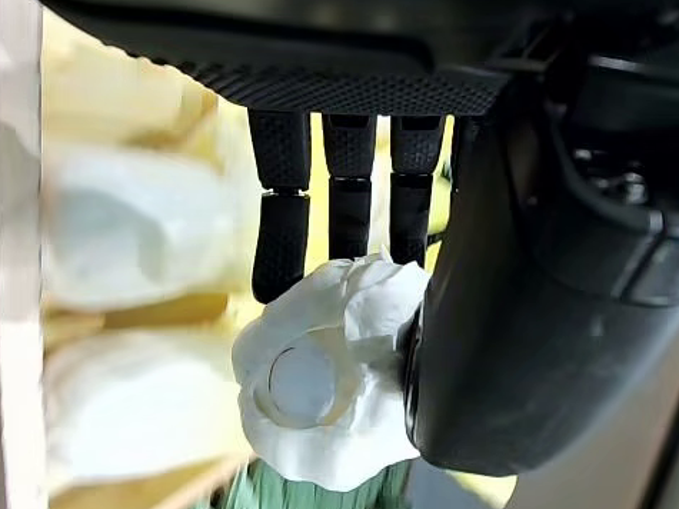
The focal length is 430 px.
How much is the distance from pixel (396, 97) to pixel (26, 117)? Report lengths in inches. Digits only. 5.8
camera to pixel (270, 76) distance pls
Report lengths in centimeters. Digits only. 8.0
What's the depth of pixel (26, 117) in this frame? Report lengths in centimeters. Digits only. 16.7
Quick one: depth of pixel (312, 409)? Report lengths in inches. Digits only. 4.4
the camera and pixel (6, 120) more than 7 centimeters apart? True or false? true
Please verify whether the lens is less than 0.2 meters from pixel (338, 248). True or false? true
